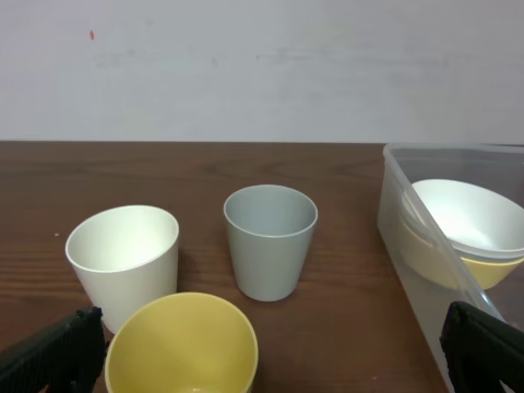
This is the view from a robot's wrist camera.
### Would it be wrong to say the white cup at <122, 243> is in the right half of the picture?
Yes

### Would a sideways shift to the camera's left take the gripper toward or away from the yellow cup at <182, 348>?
Toward

